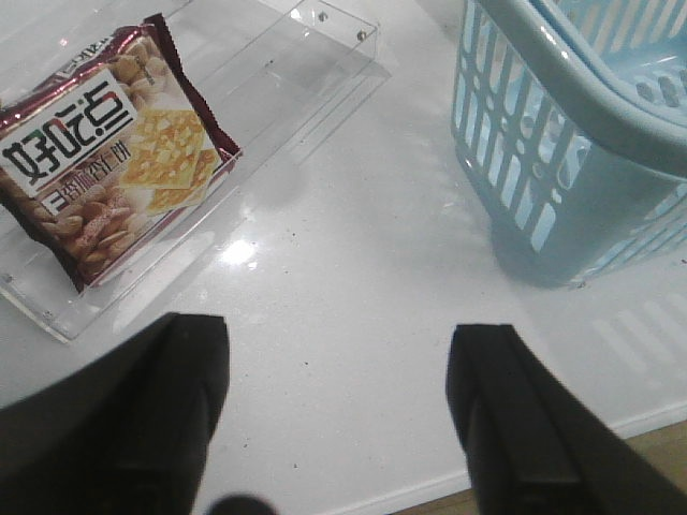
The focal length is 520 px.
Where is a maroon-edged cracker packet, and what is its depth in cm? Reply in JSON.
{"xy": [115, 145], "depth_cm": 32.5}
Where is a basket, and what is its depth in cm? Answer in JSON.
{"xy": [571, 102], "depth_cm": 21.8}
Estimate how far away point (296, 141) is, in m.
0.44
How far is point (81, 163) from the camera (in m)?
0.31
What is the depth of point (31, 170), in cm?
29.5
